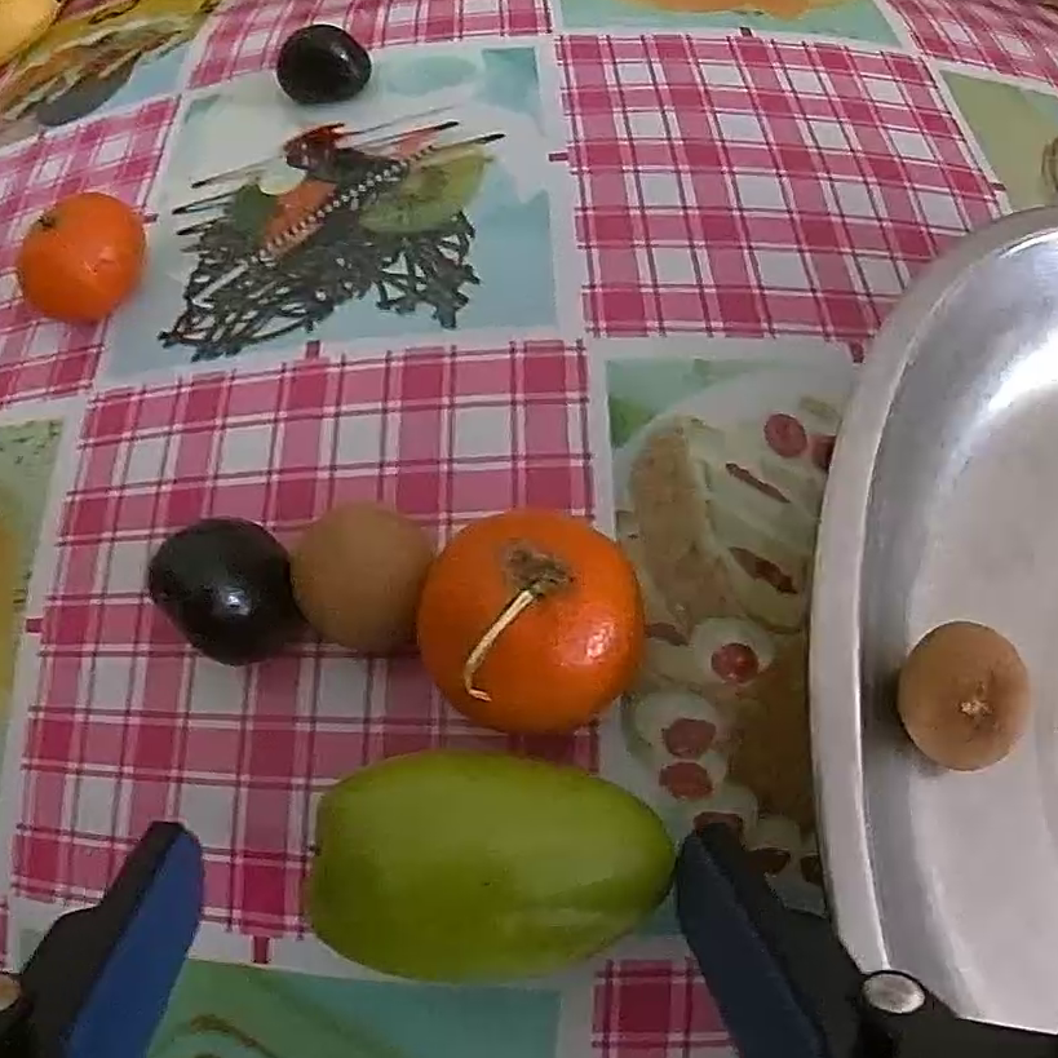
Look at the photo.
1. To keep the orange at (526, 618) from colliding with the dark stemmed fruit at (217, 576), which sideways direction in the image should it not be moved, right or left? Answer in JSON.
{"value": "left"}
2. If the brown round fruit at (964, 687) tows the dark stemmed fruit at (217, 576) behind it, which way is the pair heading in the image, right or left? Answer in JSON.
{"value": "right"}
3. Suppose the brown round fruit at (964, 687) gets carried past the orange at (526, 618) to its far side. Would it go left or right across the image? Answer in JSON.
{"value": "left"}
